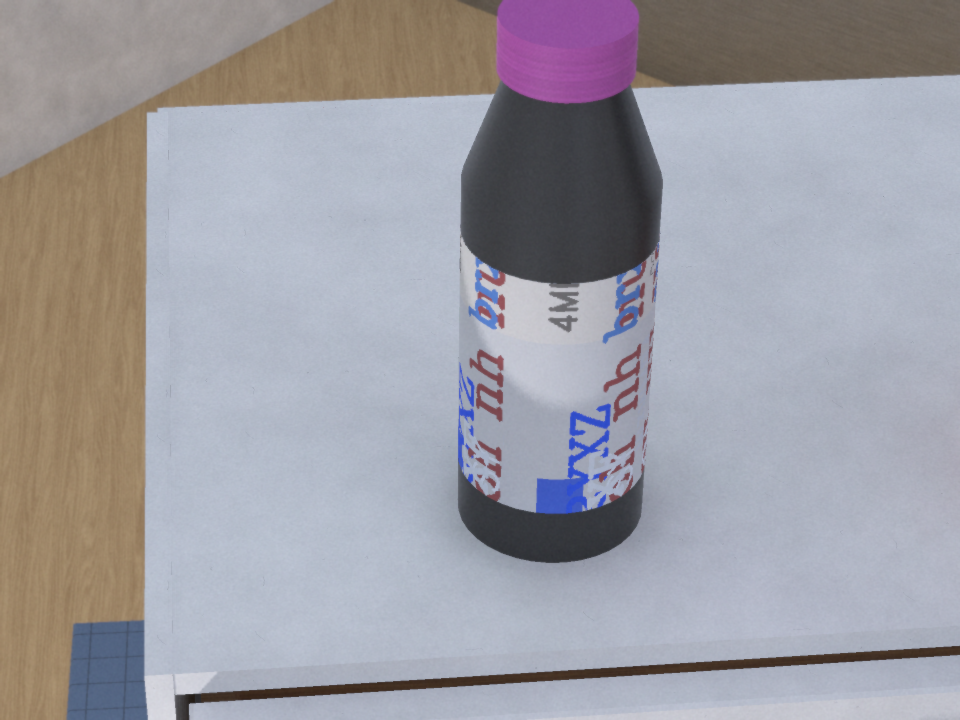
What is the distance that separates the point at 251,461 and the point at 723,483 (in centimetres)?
11.6

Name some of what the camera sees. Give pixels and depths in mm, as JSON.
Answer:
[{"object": "bottle", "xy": [558, 287], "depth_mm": 543}]

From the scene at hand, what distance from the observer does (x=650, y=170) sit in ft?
1.785

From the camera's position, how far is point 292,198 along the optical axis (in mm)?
719

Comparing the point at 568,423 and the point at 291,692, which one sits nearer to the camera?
the point at 568,423

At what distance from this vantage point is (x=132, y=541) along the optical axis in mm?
3034

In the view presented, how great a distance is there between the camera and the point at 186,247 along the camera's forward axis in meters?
0.697

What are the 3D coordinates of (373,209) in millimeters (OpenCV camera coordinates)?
(-30, -43, 714)

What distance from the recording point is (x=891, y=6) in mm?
3622

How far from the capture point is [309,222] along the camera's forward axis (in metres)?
0.708

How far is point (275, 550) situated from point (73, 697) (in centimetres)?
88.7

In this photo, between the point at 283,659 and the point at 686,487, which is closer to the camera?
the point at 283,659

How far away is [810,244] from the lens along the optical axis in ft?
2.304

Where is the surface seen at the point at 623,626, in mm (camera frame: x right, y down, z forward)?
(33, 61, 571)

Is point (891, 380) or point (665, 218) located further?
point (665, 218)

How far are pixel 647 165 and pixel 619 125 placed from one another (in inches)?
0.54

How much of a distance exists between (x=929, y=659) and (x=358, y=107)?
27.5 centimetres

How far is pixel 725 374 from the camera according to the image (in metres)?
0.651
